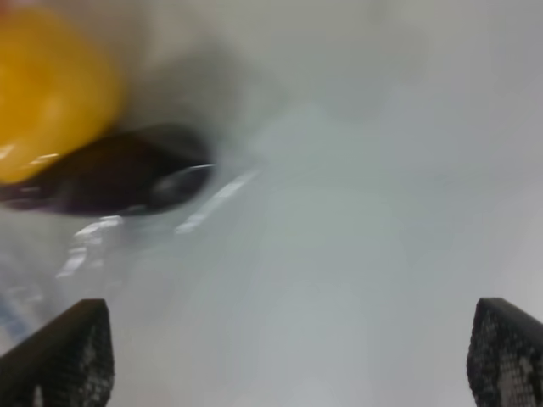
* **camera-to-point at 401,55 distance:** 10.0 in
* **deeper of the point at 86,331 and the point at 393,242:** the point at 393,242
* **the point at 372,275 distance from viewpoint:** 11.1 in
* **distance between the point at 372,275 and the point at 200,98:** 5.3 in
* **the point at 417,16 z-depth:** 9.8 in
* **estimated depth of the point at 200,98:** 11.2 in
